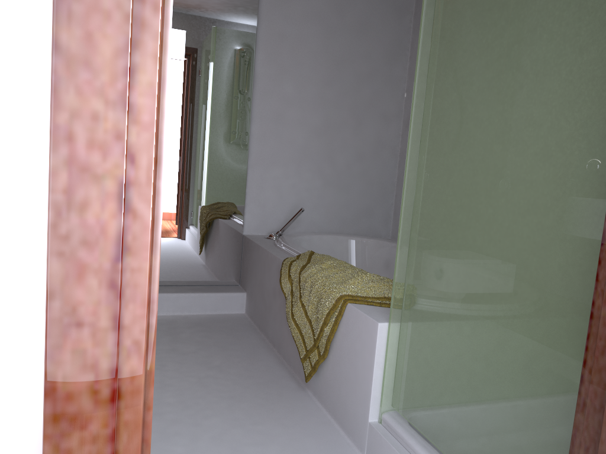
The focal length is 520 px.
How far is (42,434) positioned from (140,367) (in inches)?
3.7

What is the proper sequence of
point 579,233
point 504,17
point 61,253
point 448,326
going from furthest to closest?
point 448,326, point 504,17, point 579,233, point 61,253

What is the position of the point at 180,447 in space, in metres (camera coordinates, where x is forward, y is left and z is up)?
(1.66, 0.39, -0.70)

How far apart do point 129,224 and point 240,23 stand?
2884mm

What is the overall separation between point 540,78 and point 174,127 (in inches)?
89.6

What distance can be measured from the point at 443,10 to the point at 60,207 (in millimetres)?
1339

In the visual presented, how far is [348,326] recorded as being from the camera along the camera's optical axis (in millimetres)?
1824

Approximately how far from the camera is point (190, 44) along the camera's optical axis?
2.98 metres

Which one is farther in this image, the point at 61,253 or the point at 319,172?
the point at 319,172

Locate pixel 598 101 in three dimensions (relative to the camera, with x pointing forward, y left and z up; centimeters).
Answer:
(99, -56, 24)

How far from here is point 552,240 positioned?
1083 millimetres

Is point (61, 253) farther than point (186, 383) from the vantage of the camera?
No

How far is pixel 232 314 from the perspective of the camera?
10.2ft

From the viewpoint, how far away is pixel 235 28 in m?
3.05

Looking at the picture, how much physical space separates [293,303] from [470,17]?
51.2 inches

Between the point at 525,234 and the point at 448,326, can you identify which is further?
the point at 448,326

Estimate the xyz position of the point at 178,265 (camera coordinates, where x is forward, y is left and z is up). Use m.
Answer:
(3.14, 0.74, -0.23)

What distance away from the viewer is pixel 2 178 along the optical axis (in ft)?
1.47

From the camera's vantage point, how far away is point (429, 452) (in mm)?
1440

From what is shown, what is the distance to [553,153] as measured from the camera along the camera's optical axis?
3.57 feet

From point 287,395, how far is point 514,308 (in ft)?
3.83

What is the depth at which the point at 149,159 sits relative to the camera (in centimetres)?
44

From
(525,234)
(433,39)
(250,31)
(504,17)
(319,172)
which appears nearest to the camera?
(525,234)
